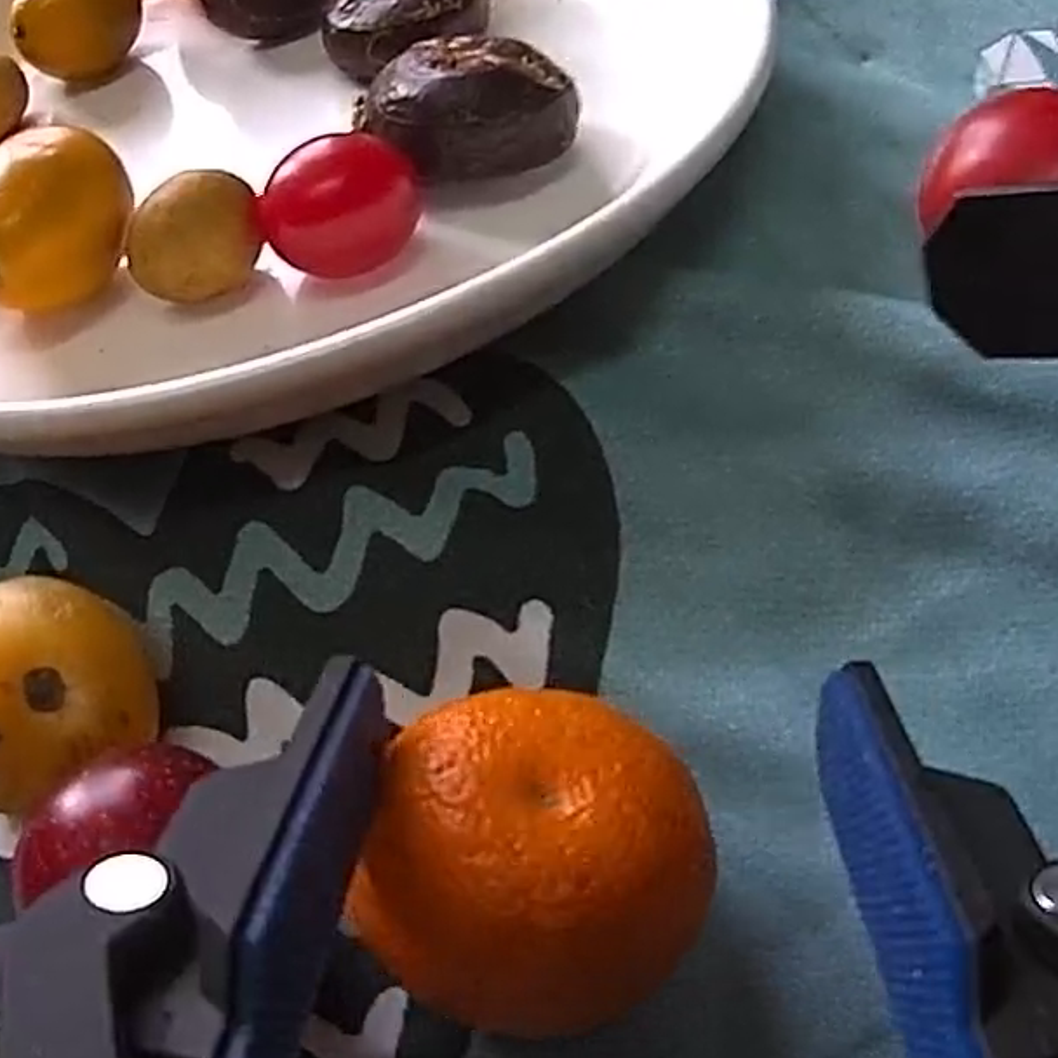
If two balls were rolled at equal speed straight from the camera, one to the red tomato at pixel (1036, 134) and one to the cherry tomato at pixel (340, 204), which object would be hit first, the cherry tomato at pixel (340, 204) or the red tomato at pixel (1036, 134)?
the red tomato

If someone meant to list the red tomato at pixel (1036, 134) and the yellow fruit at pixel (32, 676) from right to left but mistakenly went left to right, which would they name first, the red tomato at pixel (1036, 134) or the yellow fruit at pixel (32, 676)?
the yellow fruit

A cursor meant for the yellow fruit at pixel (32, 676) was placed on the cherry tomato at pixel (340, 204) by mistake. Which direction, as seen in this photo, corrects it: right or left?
left

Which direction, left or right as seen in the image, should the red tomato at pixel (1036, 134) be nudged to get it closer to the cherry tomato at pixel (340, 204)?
left

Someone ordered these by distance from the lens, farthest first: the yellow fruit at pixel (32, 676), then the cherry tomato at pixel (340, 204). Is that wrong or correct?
wrong

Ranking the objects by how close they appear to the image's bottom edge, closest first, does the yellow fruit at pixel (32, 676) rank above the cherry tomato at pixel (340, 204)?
yes

